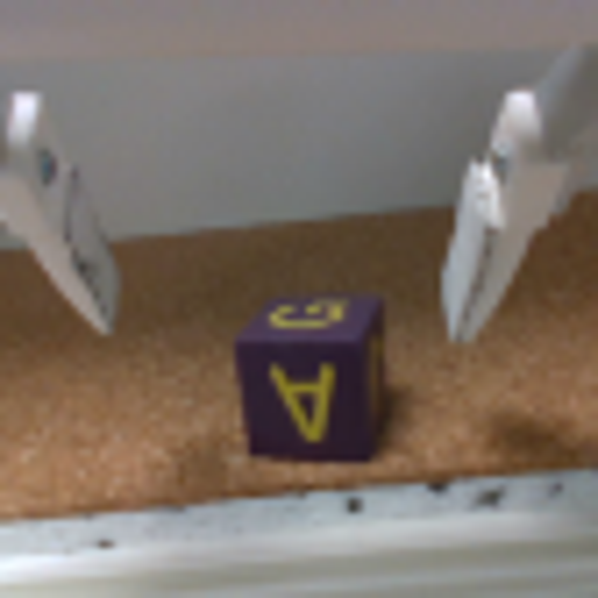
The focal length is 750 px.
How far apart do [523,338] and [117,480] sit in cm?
14.5

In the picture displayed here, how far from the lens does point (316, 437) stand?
0.197m

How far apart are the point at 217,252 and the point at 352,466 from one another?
24.6cm

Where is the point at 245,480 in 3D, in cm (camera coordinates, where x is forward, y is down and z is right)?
(19.6, 4.7, -1.6)

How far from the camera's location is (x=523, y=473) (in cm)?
19.0

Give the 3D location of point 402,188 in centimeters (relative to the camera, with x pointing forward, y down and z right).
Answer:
(47.1, -7.0, 6.1)

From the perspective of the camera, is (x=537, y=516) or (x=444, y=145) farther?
(x=444, y=145)

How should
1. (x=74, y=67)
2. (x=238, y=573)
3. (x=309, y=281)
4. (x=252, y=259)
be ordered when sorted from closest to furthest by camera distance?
(x=238, y=573)
(x=309, y=281)
(x=252, y=259)
(x=74, y=67)

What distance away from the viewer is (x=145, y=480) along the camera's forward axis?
0.202 meters

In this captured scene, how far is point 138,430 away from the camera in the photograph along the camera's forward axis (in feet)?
0.752

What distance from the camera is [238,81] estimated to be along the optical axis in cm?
45.0

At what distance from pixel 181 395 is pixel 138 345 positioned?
5.6 cm

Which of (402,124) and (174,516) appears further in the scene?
(402,124)

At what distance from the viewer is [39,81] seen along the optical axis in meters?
0.451

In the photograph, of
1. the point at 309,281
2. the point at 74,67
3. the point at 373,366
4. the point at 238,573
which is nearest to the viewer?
the point at 238,573

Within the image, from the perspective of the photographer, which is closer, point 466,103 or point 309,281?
point 309,281

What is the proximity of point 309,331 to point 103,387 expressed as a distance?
10.1 cm

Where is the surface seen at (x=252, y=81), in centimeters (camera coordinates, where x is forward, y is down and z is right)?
(45.0, -13.1, -3.2)

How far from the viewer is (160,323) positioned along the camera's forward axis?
1.049 ft

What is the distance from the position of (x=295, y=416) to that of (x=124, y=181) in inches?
12.31

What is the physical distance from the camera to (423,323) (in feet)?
0.940

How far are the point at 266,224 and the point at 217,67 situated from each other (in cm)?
9.8

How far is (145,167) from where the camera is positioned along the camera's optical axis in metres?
0.467
